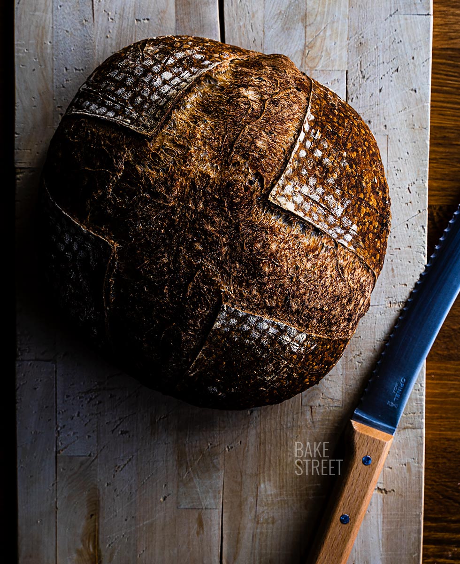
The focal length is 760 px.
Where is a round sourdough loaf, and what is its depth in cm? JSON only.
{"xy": [213, 219], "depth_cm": 44.8}
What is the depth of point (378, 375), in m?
0.54
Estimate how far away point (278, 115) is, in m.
0.46
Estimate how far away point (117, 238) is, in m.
0.45
